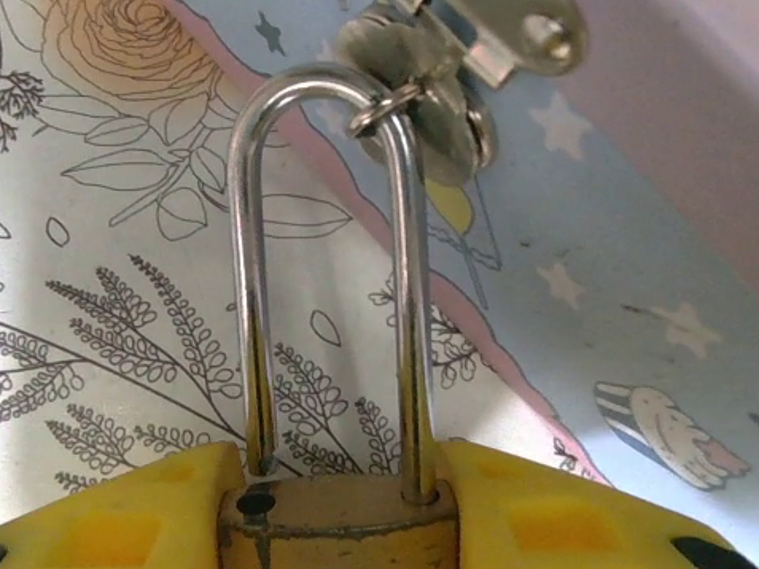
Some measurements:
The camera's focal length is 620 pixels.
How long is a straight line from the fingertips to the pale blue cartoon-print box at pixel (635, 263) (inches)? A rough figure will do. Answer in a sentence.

The separation between the fingertips and the pale blue cartoon-print box at pixel (635, 263) measures 2 inches.

